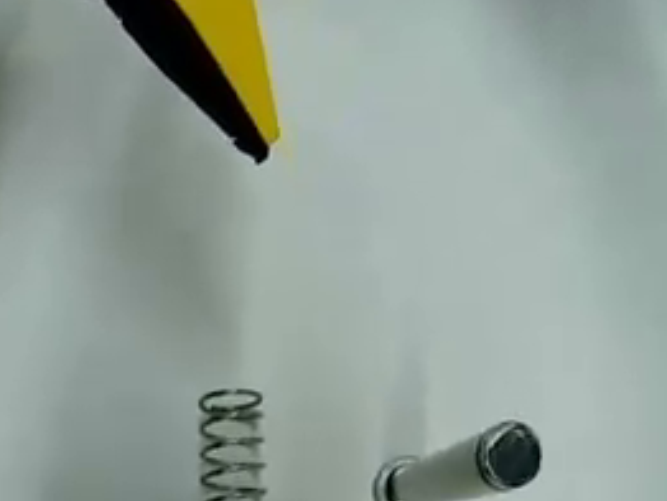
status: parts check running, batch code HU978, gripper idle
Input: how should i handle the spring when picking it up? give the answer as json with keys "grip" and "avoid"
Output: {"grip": "light pinch on the sides", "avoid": "squashing or stretching the coils"}
Input: Looking at this photo, what's the depth of the loose spring near column 232, row 489? [mm]
Output: about 120 millimeters
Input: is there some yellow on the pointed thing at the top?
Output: yes, on one side
Input: distance camera the bare metal pin near column 459, row 464
[mm]
Output: about 86 millimeters
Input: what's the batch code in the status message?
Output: the batch code is HU978.
Input: Depth reading at the spot at column 439, row 245? [mm]
Output: about 171 millimeters
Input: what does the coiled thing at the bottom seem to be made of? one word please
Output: metal
